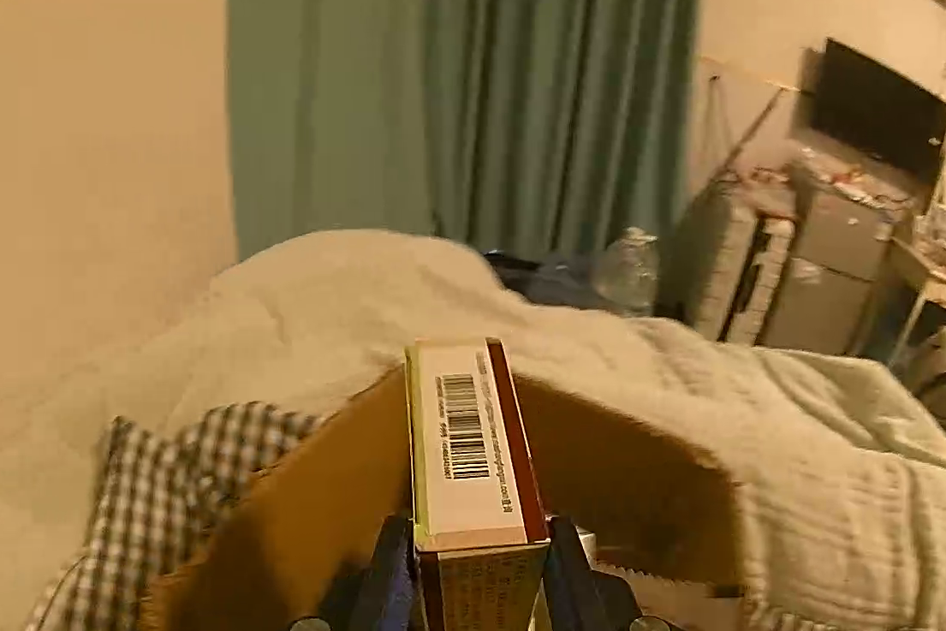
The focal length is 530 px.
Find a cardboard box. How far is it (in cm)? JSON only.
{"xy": [476, 497], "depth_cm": 11.7}
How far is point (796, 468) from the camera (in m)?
0.397
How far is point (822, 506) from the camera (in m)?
0.382
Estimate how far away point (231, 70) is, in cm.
64.3
